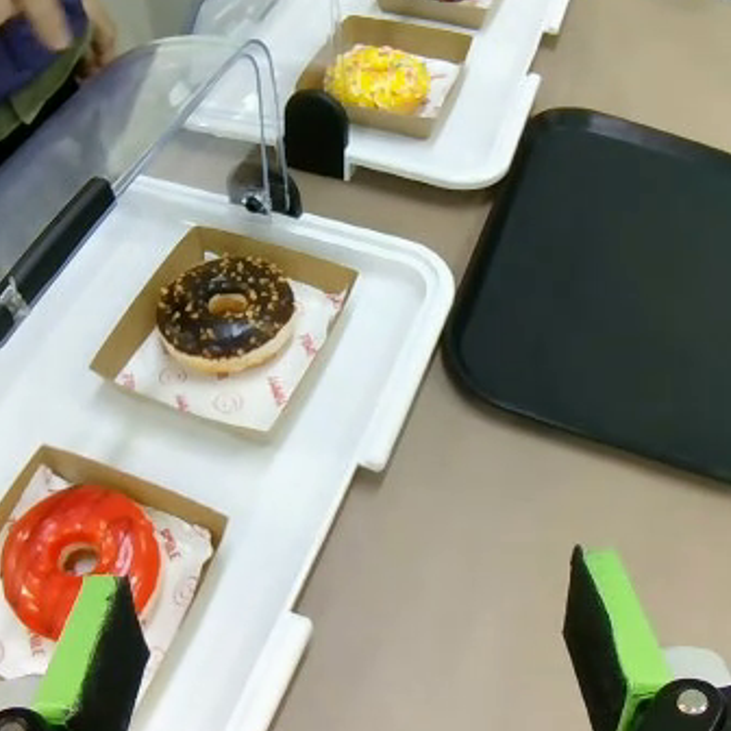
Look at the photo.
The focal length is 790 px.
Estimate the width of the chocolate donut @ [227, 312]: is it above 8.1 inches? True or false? False.
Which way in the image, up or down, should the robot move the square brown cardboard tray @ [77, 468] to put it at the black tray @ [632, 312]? Up.
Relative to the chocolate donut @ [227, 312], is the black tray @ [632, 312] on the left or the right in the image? Right.
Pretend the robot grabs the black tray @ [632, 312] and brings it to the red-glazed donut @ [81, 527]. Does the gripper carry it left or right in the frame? Left.
